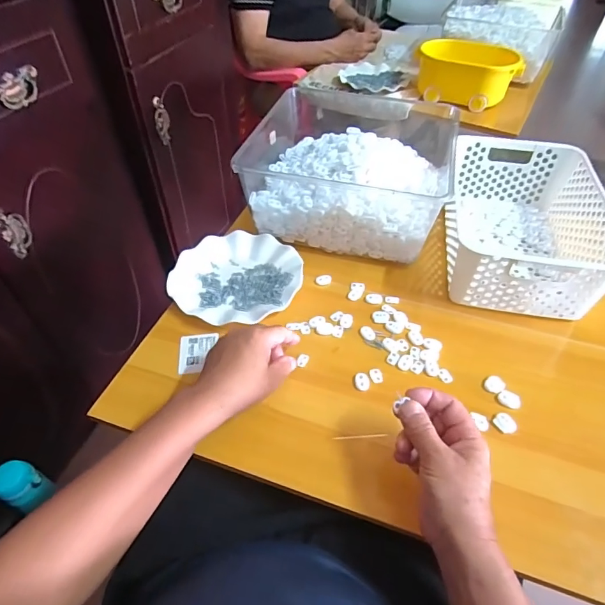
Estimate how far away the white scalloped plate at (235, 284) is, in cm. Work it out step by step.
Opposite edges: (167, 278), (303, 278)
Physical size ~ 19.7 cm
Apparent size = 303 - 167 = 136 px
Focal length ~ 420 px
Distance = focal length * physical size / apparent size = 420 * 19.7 / 136 = 60.8 cm
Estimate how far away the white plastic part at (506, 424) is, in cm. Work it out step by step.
Opposite edges: (495, 414), (514, 433)
Physical size ~ 2.9 cm
Apparent size = sqrt((514 - 495)**2 + (433 - 414)**2) = 27 px
Distance = focal length * physical size / apparent size = 420 * 2.9 / 27 = 45.1 cm
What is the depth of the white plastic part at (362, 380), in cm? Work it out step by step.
Opposite edges: (361, 372), (361, 391)
Physical size ~ 2.3 cm
Apparent size = 391 - 372 = 19 px
Distance = focal length * physical size / apparent size = 420 * 2.3 / 19 = 50.8 cm
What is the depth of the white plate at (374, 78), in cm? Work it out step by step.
Opposite edges: (337, 75), (410, 79)
Physical size ~ 19.6 cm
Apparent size = sqrt((410 - 337)**2 + (79 - 75)**2) = 73 px
Distance = focal length * physical size / apparent size = 420 * 19.6 / 73 = 112.8 cm
